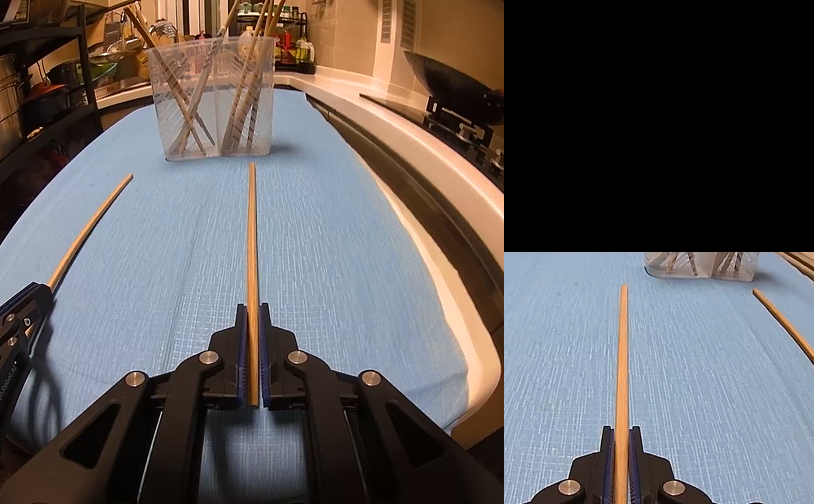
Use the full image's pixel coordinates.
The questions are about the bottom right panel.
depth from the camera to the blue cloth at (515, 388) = 15.1 centimetres
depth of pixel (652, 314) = 23.0 centimetres
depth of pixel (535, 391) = 15.2 centimetres
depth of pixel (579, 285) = 26.4 centimetres
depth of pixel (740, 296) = 28.1 centimetres
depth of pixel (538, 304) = 23.0 centimetres
